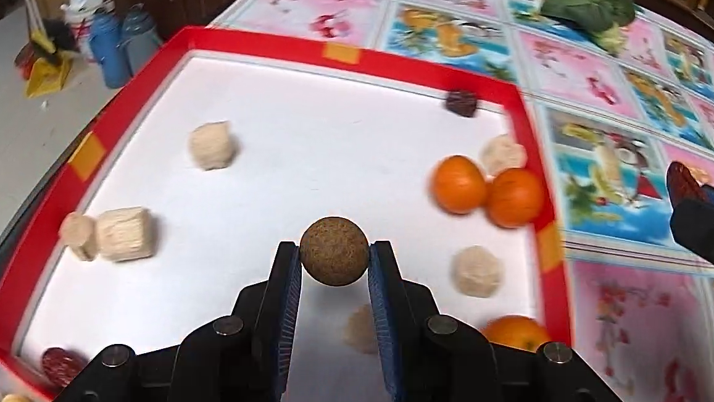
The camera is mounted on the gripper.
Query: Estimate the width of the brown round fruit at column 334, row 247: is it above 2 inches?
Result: nope
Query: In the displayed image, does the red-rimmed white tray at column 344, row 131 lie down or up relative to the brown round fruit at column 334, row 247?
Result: up
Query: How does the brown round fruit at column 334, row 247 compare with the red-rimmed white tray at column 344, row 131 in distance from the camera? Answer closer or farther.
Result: closer
